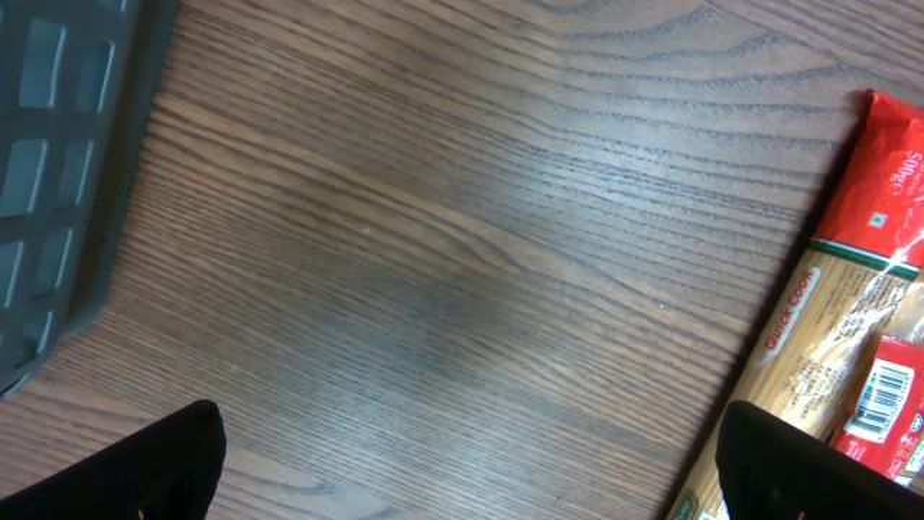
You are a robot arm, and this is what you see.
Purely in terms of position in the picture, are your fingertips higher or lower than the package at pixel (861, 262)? Lower
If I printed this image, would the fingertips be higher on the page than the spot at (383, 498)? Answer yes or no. Yes
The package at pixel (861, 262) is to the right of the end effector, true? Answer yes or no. Yes
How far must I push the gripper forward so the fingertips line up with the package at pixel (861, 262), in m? 0.105 metres
